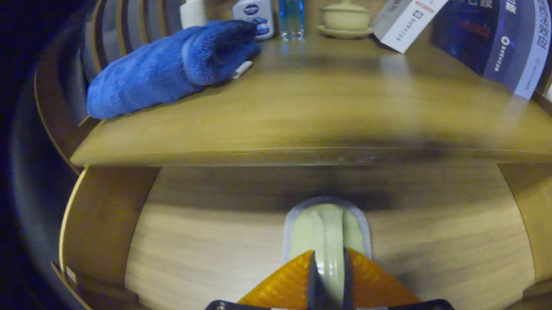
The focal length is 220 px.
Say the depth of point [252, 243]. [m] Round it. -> Maybe 0.19 meters.
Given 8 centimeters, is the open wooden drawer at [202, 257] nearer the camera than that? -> No
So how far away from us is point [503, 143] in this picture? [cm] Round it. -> It's 8 centimeters away.
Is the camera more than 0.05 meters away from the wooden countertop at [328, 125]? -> Yes
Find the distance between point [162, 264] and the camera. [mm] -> Maybe 186 millimeters.
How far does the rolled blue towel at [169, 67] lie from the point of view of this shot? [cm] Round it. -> Approximately 14 centimeters.
